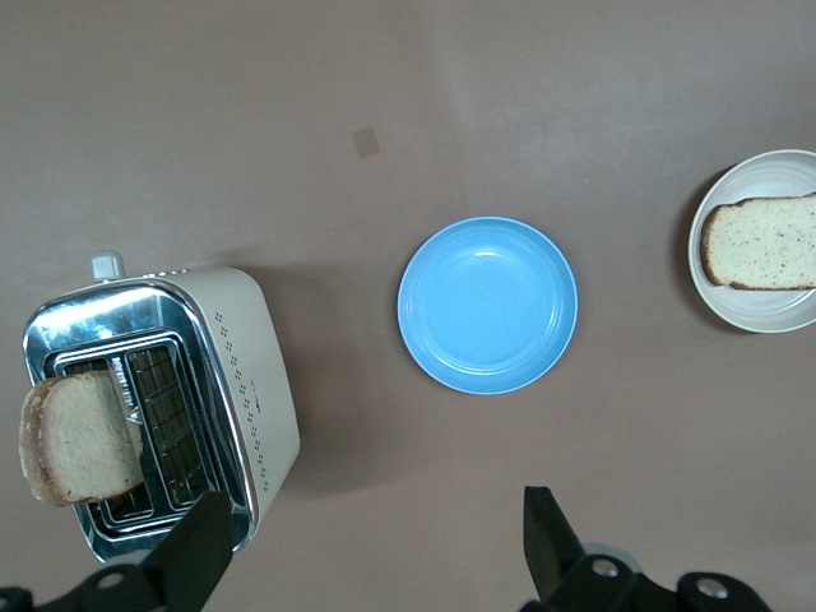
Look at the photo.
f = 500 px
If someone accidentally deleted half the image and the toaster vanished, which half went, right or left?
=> Left
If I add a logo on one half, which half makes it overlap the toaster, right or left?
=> Left
